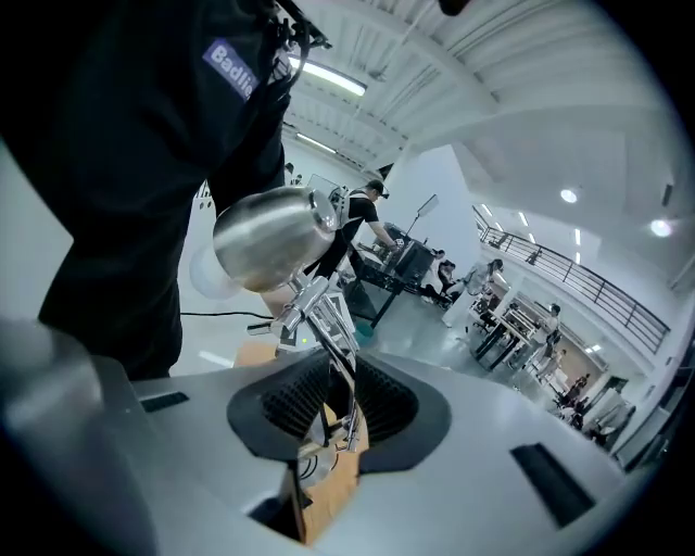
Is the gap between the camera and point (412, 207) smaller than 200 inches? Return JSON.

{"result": true}

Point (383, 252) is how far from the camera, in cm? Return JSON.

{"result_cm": 224.9}

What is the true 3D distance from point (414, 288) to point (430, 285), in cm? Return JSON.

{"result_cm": 43.0}

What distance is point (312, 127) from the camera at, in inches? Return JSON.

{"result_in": 123.3}

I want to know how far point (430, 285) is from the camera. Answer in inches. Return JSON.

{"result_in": 140.7}

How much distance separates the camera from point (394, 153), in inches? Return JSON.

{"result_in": 113.2}

